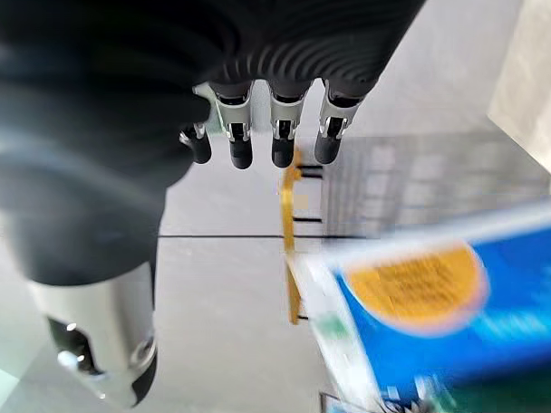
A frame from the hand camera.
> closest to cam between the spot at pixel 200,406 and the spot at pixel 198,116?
the spot at pixel 198,116
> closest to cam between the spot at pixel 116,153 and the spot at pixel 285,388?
the spot at pixel 116,153
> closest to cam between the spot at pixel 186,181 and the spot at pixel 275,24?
the spot at pixel 275,24
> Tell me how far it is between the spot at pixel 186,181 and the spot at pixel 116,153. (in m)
approx. 0.500 meters
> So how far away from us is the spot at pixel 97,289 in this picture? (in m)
approx. 0.067 meters
